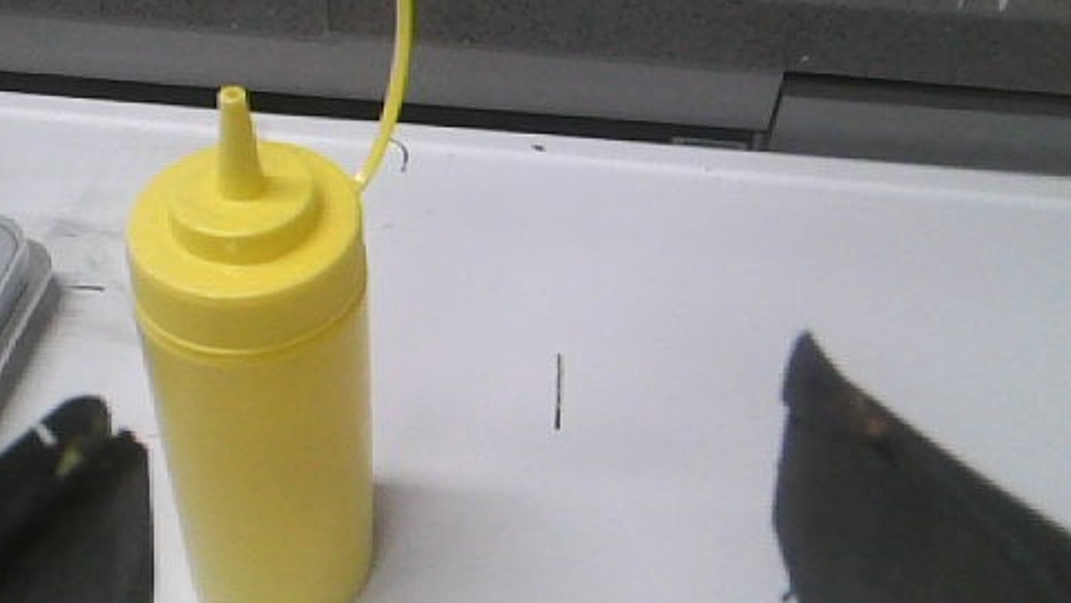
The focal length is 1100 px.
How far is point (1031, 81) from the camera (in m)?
0.508
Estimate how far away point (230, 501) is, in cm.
30.9
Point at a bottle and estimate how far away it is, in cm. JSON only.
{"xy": [248, 231], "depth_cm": 26.4}
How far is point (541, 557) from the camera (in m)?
0.385
